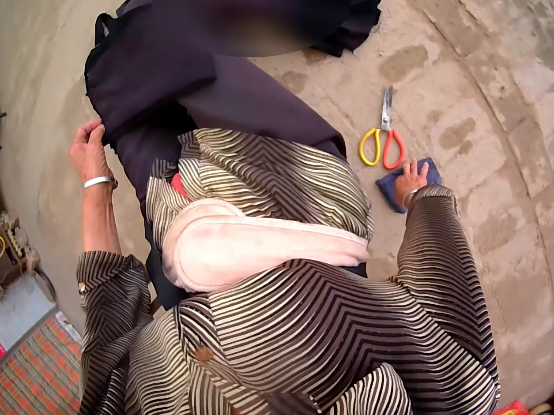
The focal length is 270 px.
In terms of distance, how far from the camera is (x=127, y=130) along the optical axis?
1.145 ft

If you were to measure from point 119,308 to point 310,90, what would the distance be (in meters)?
0.650

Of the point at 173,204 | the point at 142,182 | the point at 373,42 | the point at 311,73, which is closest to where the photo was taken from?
the point at 173,204

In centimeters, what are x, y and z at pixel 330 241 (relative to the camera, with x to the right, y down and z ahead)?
(5.7, 3.6, 28.5)

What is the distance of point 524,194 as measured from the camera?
558 millimetres

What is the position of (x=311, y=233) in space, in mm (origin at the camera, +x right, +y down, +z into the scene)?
(35, 27, 281)

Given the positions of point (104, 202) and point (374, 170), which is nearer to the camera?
point (104, 202)

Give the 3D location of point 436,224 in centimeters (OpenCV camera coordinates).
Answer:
(20.2, 2.1, 30.4)

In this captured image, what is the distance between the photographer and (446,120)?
59.6 centimetres

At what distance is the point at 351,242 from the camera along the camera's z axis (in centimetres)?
30.5

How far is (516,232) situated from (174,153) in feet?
3.205

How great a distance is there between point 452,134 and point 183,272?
0.715 m

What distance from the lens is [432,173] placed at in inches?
25.43

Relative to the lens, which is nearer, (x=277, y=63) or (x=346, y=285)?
(x=346, y=285)

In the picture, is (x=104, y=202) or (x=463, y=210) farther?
(x=463, y=210)

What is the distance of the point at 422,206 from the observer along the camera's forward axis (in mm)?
377

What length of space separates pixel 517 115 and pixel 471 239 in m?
0.403

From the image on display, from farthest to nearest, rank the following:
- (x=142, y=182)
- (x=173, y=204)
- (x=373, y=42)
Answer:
(x=373, y=42)
(x=142, y=182)
(x=173, y=204)

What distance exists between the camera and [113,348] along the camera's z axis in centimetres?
23.2

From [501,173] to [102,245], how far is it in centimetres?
93.1

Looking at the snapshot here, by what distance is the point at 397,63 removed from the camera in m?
0.582

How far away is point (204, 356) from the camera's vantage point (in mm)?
168

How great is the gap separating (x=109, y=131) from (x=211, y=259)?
0.934 ft
